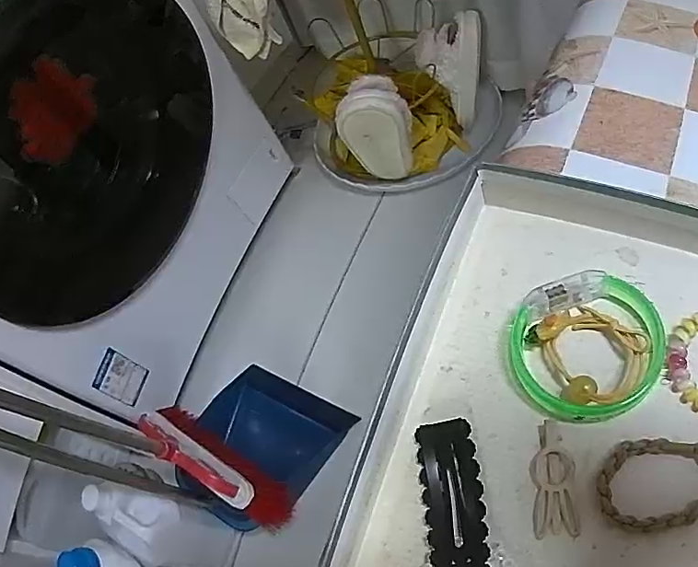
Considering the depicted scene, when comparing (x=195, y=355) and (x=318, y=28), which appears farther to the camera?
(x=318, y=28)

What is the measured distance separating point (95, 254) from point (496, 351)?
2.185ft

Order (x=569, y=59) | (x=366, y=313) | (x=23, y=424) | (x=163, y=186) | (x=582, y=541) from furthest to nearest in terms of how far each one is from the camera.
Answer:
(x=366, y=313)
(x=163, y=186)
(x=23, y=424)
(x=569, y=59)
(x=582, y=541)

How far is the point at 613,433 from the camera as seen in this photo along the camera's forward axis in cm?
23.9

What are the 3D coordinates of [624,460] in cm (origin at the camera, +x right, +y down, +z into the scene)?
(12.7, 8.0, 23.0)

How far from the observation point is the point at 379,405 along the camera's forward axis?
25.5 cm

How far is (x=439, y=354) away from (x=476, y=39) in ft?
2.664

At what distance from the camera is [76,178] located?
27.83 inches

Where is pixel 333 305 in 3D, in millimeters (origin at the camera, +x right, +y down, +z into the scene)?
(-27, 38, 1021)

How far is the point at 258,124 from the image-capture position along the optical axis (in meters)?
1.035

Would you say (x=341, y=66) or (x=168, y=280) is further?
(x=341, y=66)

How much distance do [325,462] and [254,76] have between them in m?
0.901

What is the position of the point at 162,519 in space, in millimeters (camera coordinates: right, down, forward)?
(-279, 312, 727)

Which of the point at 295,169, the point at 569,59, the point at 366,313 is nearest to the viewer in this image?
the point at 569,59

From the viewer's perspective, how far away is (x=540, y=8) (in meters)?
0.887

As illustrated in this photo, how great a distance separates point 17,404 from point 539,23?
96.7 cm

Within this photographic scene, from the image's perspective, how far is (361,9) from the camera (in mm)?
1106

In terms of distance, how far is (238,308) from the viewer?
107.7cm

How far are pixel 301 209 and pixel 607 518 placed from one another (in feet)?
3.249

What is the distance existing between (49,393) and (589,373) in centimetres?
76.5

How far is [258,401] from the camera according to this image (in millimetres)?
958

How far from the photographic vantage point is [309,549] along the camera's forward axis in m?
0.825

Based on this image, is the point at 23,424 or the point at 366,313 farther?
the point at 366,313
